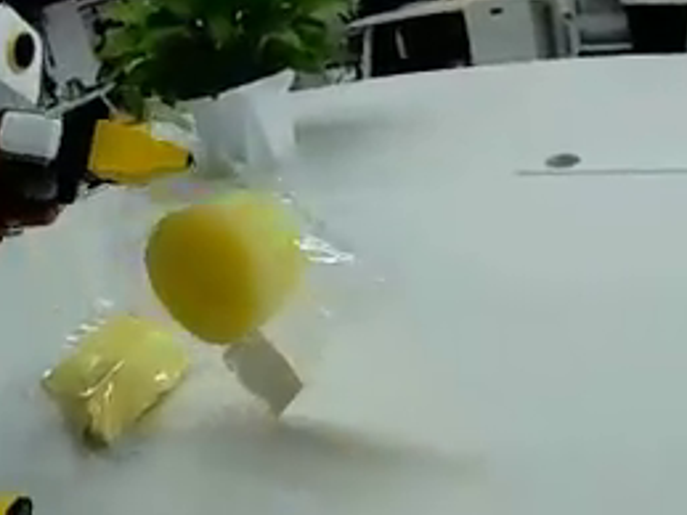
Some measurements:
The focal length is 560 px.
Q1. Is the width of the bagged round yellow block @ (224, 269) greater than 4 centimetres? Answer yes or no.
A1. yes

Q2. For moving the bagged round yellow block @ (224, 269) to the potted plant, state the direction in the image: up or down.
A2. up

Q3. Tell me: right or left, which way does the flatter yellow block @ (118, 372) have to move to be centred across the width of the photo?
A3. right

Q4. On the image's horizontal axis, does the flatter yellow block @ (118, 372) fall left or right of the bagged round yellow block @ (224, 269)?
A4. left

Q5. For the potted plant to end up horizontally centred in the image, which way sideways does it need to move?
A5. right

